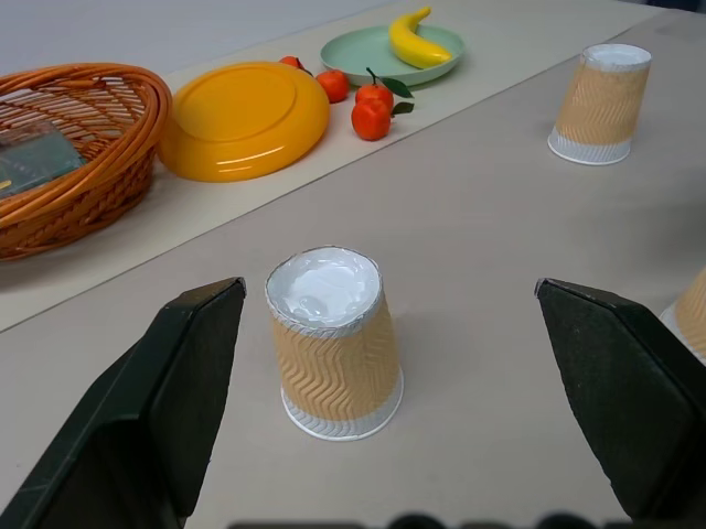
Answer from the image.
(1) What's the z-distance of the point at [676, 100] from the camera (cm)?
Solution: 45.3 centimetres
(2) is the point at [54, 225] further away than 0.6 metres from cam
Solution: no
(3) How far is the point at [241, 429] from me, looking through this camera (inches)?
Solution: 9.3 inches
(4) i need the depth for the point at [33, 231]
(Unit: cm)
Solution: 32.9 centimetres
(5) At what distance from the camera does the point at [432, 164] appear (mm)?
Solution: 407 millimetres
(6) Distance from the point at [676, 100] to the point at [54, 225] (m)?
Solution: 0.604 metres
